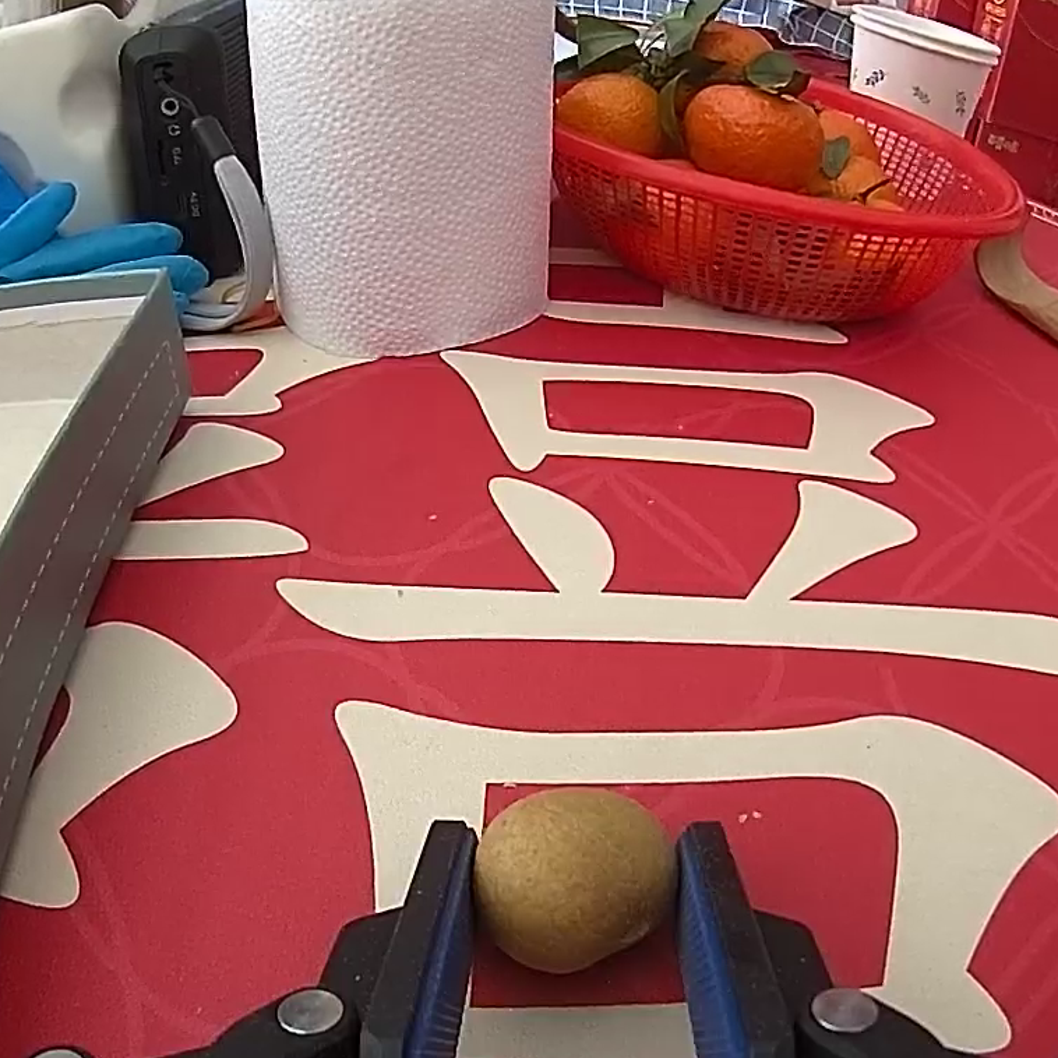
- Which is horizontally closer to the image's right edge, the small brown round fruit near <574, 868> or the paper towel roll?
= the small brown round fruit
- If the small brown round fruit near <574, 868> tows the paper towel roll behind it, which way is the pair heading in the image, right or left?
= right
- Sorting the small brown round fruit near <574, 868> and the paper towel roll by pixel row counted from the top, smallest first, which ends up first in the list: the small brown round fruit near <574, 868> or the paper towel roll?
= the paper towel roll
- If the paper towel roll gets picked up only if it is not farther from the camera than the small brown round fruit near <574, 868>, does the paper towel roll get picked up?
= no
